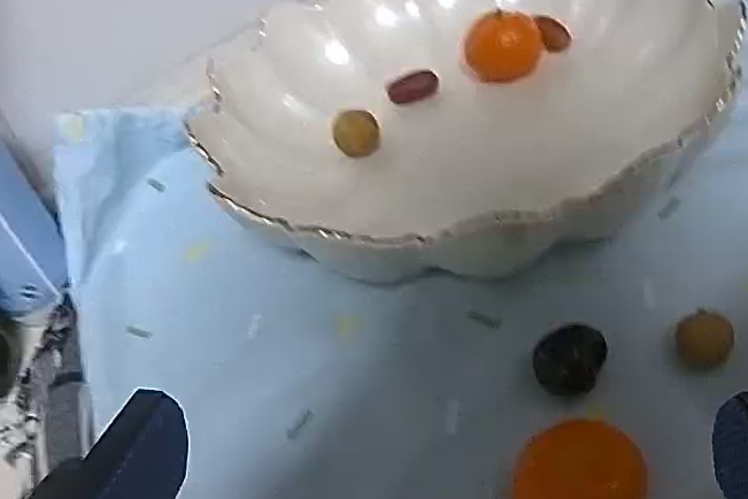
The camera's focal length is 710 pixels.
Operator: Which has the narrower real-world width, the orange at pixel (581, 476) or the small dark fruit at pixel (569, 357)?
[A] the orange [B] the small dark fruit
Robot: [B]
Operator: which direction in depth does the scalloped bowl at pixel (479, 181) travel to get to the orange at pixel (581, 476): farther from the camera or closer to it?
[A] closer [B] farther
Robot: [A]
Operator: In the image, to move the orange at pixel (581, 476) to the small dark fruit at pixel (569, 357), is the direction down or up?
[A] down [B] up
Robot: [B]
Operator: In the image, to move the scalloped bowl at pixel (479, 181) to the orange at pixel (581, 476), is the direction down or up?
[A] up [B] down
Robot: [B]
Operator: With the gripper camera fixed, should the orange at pixel (581, 476) be shifted right or left to centre it horizontally?
[A] right [B] left
Robot: [B]
